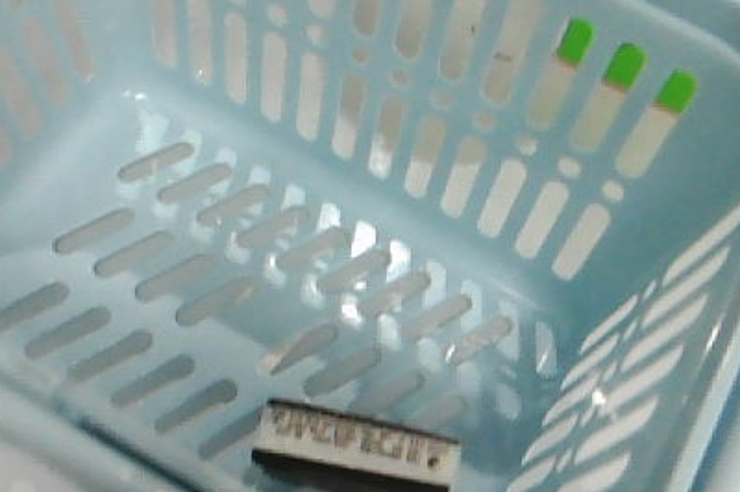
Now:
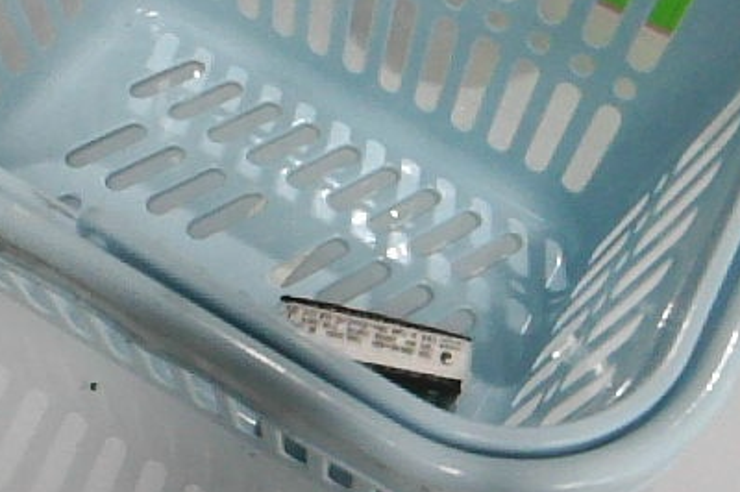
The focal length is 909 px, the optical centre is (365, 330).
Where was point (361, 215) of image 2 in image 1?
[351, 298]
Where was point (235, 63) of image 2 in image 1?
[224, 144]
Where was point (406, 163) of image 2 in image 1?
[395, 245]
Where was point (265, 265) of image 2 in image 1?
[254, 352]
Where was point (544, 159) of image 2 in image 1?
[534, 248]
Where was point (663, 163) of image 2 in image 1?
[653, 268]
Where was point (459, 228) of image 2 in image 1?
[450, 311]
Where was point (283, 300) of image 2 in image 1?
[270, 403]
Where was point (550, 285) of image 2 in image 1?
[540, 370]
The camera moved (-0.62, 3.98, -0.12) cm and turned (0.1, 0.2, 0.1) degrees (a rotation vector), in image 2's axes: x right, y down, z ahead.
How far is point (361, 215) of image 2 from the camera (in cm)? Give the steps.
Match in image 1: (351, 298)
Lens distortion: small
Without the rotation = (351, 298) rotated by (-0.1, -0.2, -0.1) degrees = (348, 300)
Shift in y = 300 - 215 = 85 px
Pixels from centre = 300 - 330 = -30 px
Depth = (focal length × move down - pixels from centre × move ahead) / shift = (909 × 3.98 - (-30) × (-0.12)) / 85 = (3617.82 - 3.6) / 85 = 3614.22 / 85 = 42.5 cm
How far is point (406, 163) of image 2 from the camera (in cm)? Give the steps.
Match in image 1: (395, 245)
Lens distortion: small
Without the rotation = (395, 245) rotated by (-0.1, -0.2, -0.1) degrees = (392, 247)
Shift in y = 247 - 163 = 84 px
Pixels from centre = 247 - 330 = -83 px
Depth = (focal length × move down - pixels from centre × move ahead) / shift = (909 × 3.98 - (-83) × (-0.12)) / 84 = (3617.82 - 9.96) / 84 = 3607.86 / 84 = 43.0 cm
